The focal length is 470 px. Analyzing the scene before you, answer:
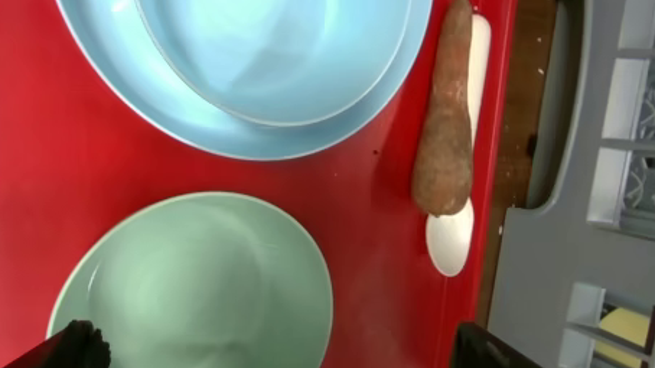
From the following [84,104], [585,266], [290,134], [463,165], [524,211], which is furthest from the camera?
[524,211]

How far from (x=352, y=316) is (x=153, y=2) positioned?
20.3cm

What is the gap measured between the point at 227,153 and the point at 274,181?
0.040 m

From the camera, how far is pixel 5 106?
0.577 ft

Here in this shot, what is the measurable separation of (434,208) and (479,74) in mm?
85

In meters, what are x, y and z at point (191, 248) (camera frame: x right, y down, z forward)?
(-0.066, 0.032, 0.222)

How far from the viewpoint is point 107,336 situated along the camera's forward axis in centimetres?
20.9

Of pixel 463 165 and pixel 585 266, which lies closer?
pixel 463 165

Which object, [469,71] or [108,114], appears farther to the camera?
[469,71]

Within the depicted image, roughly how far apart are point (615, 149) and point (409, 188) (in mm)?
121

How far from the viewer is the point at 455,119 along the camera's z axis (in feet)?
0.887

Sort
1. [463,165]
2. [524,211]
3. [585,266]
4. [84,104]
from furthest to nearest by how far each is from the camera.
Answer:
[524,211] → [585,266] → [463,165] → [84,104]

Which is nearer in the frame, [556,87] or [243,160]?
[243,160]

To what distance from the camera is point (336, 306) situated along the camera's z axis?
277 mm

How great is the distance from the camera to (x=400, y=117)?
279 mm

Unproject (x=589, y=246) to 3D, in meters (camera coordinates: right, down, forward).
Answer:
(0.157, 0.038, 0.299)

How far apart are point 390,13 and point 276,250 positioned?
12.9 centimetres

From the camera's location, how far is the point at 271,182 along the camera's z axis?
24.2 cm

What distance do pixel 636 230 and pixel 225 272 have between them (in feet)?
0.774

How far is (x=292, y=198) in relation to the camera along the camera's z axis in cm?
25.0

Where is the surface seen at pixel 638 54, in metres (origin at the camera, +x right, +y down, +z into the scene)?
(0.173, -0.073, 0.279)

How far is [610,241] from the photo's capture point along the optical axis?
290 mm

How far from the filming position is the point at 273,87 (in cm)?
22.9
